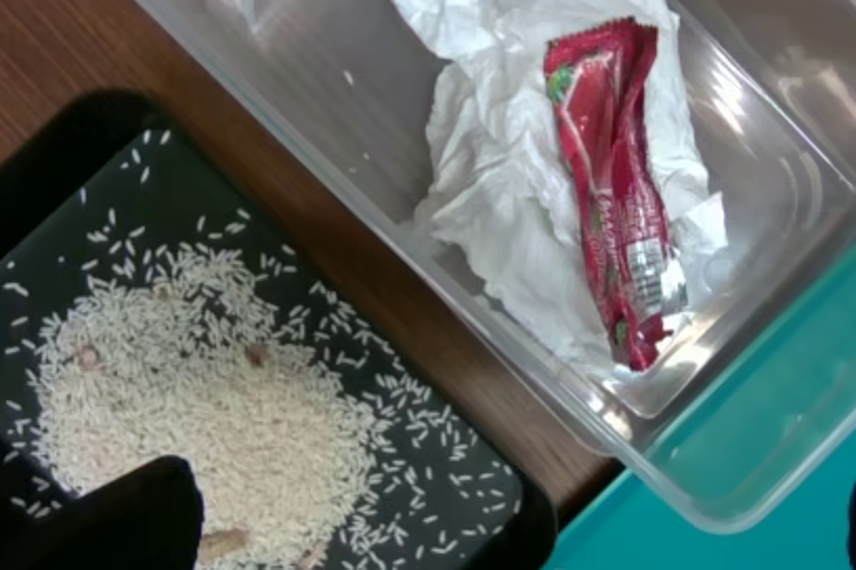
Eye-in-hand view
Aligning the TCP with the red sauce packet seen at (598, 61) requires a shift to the right.
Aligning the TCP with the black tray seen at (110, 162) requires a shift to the left.
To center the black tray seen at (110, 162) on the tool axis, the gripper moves 18.7 cm left and 2.3 cm down.
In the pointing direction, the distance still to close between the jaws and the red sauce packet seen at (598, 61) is 20.9 cm.
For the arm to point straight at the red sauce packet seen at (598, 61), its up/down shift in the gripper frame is 2.2 cm up.
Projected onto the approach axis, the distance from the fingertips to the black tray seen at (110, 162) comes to 21.8 cm.
